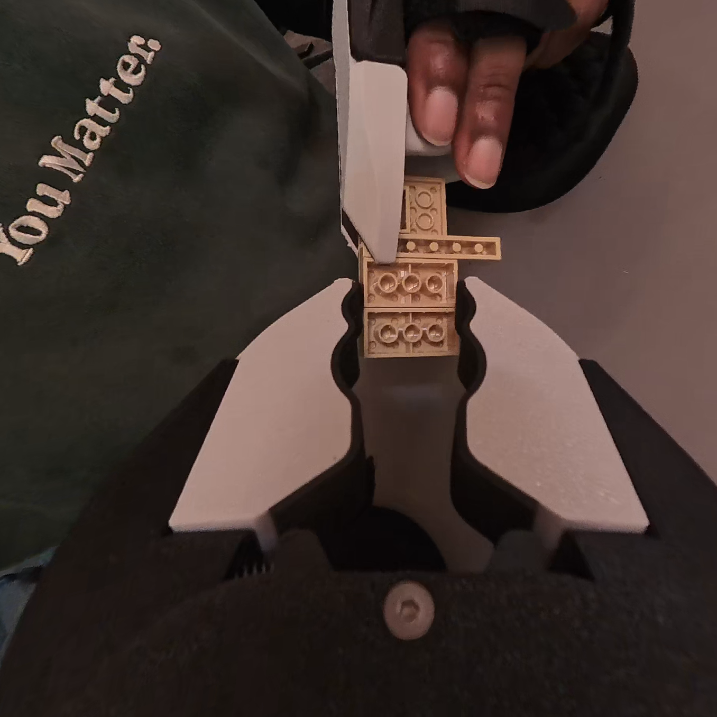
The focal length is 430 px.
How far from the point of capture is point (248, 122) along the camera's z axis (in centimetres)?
23.3

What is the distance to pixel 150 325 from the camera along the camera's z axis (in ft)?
0.69

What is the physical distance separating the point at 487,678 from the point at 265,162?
25.0 cm

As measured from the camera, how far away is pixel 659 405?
0.505 feet

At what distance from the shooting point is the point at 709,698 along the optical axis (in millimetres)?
43

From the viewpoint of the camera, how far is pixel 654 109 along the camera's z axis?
193 millimetres

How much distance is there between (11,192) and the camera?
180 mm

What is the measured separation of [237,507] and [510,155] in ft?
0.73

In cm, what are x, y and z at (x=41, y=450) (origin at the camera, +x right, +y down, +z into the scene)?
(-12.9, 3.5, 20.0)

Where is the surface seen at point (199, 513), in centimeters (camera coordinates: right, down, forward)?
(-2.3, 2.2, 7.0)

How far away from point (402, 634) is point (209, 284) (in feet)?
0.66

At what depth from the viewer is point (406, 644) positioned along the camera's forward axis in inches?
1.99

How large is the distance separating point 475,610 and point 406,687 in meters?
0.01

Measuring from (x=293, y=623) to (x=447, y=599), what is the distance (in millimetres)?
18

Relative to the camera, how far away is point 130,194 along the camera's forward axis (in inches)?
8.00

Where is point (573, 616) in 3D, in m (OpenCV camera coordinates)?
(0.025, 0.029, 0.050)

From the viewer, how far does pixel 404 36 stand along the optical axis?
4.45 inches

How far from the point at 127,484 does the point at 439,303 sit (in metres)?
0.10
